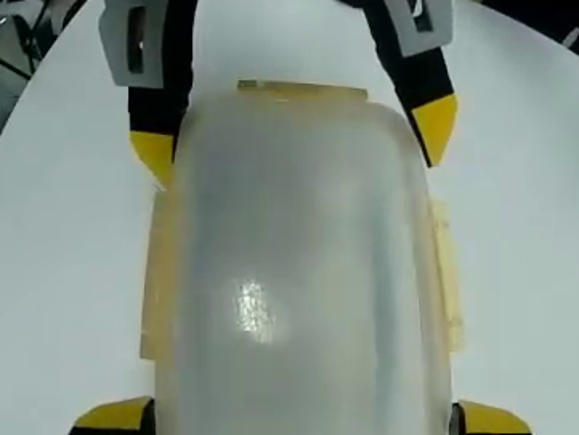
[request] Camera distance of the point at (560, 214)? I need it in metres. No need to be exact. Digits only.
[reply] 0.24
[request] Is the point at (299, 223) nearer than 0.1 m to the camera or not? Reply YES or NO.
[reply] NO
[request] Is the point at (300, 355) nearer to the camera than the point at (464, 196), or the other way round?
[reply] point at (300, 355)
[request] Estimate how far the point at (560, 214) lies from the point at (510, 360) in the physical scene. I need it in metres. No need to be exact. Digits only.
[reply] 0.15
